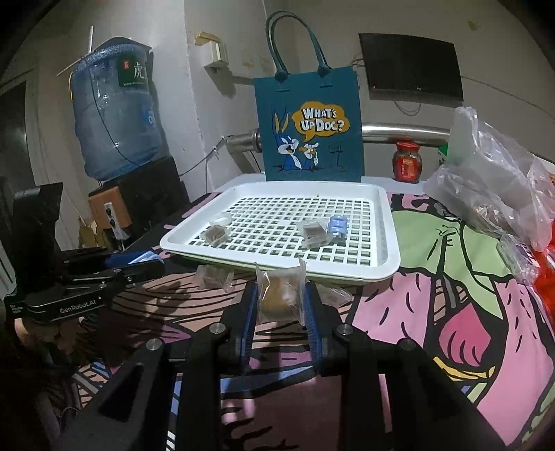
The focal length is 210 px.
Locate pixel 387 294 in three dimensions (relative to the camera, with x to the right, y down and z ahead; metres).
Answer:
(0.112, 0.064, 0.195)

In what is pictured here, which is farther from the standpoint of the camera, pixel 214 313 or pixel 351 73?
pixel 351 73

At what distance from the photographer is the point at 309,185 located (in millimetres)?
414

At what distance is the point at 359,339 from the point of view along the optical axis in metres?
0.068

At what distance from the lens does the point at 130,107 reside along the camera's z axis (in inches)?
14.69

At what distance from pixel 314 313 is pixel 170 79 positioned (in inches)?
28.95

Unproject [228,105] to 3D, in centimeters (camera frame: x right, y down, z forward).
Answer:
(-17.7, -44.7, 64.0)

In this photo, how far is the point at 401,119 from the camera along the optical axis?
1.229 m

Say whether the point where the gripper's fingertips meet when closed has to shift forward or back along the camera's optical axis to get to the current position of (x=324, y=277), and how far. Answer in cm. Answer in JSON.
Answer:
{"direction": "forward", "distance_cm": 6.1}

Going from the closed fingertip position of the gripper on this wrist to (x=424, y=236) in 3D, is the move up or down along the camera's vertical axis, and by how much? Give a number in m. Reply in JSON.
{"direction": "up", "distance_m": 0.031}

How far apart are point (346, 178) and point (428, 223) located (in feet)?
0.821

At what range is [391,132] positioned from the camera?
480 mm

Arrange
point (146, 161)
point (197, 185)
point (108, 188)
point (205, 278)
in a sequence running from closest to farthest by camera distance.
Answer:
point (205, 278)
point (108, 188)
point (146, 161)
point (197, 185)

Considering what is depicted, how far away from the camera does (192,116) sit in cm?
52.5

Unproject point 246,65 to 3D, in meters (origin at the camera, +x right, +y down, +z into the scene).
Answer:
(-0.139, -0.700, 0.684)

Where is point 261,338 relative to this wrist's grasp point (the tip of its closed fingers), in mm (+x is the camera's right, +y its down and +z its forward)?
(-17, 59, 47)

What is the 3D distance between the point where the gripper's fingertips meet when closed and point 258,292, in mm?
16

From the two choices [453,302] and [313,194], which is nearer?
[453,302]

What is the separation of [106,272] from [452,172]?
0.537 m

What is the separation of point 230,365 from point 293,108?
549 mm

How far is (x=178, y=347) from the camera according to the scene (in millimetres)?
66

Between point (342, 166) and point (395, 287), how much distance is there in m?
0.366

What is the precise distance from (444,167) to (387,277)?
347 mm

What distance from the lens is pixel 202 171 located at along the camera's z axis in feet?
2.020

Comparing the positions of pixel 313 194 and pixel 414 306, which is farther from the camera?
pixel 313 194

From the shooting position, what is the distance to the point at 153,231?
0.406 meters

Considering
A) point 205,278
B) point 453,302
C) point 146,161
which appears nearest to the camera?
point 453,302
